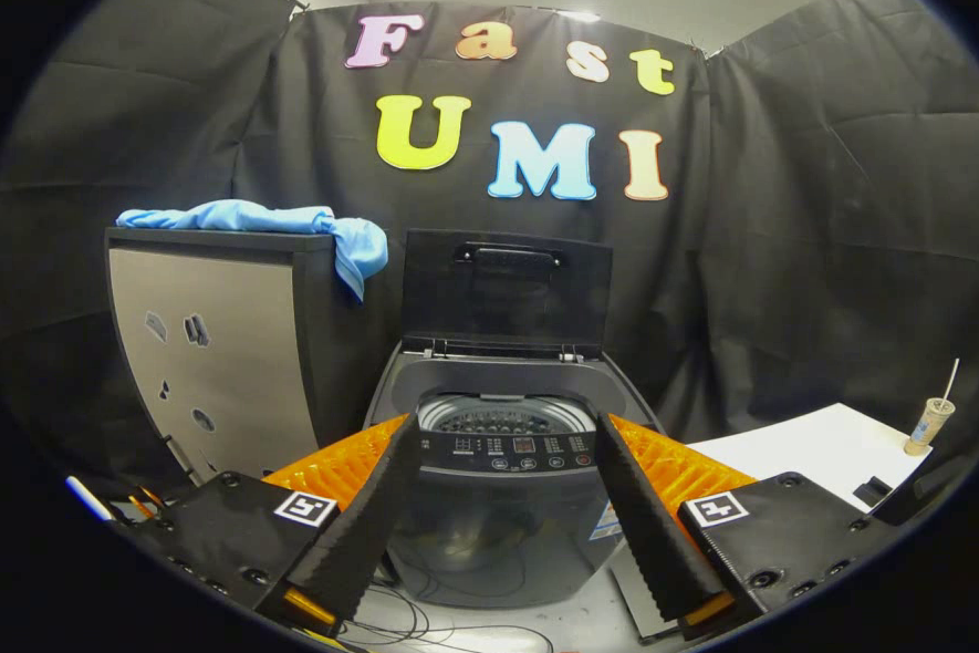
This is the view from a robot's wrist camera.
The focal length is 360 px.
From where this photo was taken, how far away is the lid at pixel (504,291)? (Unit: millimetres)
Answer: around 604 millimetres
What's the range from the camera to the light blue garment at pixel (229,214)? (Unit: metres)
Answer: around 0.315 metres
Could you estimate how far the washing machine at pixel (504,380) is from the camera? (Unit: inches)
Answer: around 23.2 inches
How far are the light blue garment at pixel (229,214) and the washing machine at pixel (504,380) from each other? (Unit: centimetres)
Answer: around 50.2 centimetres
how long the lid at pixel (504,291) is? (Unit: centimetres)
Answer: around 35.6 centimetres
